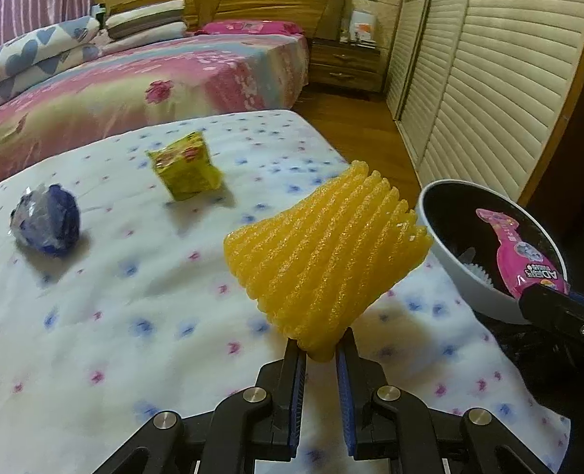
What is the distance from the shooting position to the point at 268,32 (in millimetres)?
1771

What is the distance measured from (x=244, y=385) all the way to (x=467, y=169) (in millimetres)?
963

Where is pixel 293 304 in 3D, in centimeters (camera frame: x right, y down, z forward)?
(0.1, 2.3, 10.3)

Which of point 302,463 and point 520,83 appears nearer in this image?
point 302,463

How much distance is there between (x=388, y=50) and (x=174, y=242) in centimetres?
277.4

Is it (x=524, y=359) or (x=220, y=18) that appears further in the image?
(x=220, y=18)

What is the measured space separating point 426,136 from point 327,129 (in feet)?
2.039

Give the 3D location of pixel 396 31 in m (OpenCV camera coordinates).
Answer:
(0.852, -1.836, 2.119)

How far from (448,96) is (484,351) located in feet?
4.075

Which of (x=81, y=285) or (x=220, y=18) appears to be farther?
(x=220, y=18)

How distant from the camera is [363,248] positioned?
0.363 feet

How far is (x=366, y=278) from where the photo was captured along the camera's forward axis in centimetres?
10.7

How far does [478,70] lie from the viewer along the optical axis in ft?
2.566

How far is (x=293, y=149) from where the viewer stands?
0.327 metres

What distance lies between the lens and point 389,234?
0.114 metres

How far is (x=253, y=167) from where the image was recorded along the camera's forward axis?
0.295 metres

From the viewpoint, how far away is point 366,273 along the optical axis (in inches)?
4.24

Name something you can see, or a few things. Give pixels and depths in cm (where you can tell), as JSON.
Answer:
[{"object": "spotted white bedspread", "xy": [133, 318], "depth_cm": 16.7}, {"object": "trash bin", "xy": [465, 274], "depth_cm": 23.0}, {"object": "yellow foam fruit net", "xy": [330, 260]}, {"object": "pink pouch", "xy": [523, 255]}, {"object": "crumpled blue wrapper", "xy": [47, 222]}, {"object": "yellow-green wrapper", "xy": [186, 166], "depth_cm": 23.2}]
